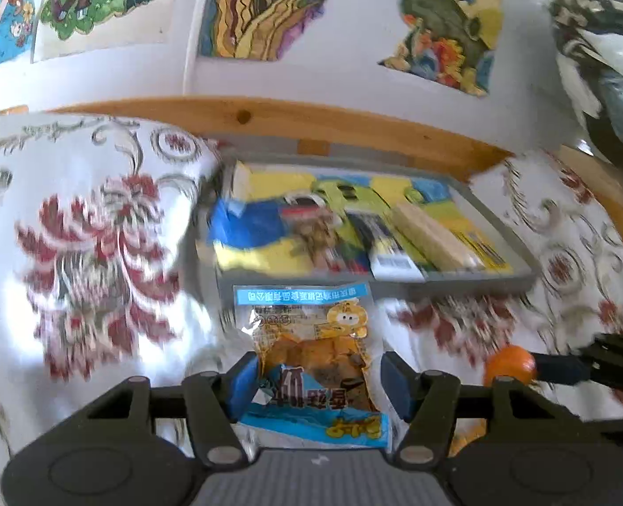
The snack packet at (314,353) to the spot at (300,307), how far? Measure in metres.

0.029 m or so.

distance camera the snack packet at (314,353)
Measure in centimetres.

Around 14.7 cm.

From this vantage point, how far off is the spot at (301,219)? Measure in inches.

I'd estimate 14.6 in.

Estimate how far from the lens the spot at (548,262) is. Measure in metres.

Depth: 0.354 m.

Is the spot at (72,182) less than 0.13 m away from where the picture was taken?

No

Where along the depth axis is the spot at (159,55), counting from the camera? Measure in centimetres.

Close to 40.6 cm.

